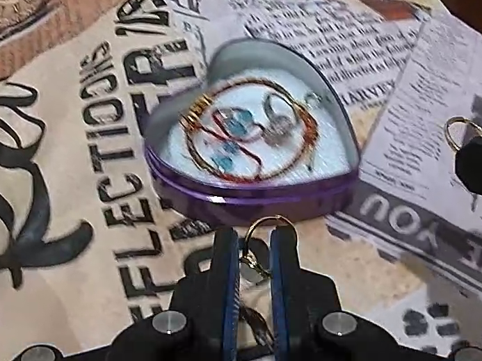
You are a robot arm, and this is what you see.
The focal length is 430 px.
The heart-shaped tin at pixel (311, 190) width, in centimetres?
Maybe 9.9 cm.
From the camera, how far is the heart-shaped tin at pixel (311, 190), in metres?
About 0.189 m from the camera.
